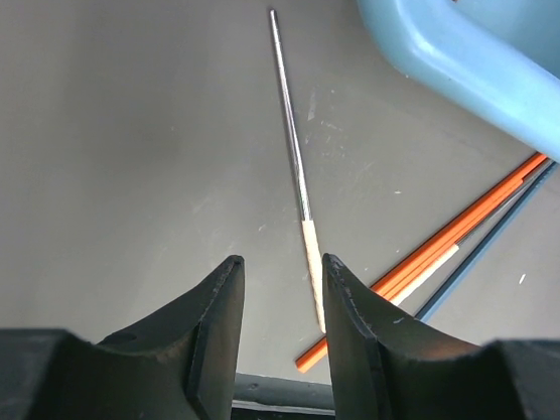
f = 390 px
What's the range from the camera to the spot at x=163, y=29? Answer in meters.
0.164

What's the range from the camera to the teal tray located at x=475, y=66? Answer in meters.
0.108

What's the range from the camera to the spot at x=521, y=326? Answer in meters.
0.315

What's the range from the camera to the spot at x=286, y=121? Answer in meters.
0.195

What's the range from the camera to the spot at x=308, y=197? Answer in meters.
0.215

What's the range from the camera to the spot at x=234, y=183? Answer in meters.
0.200

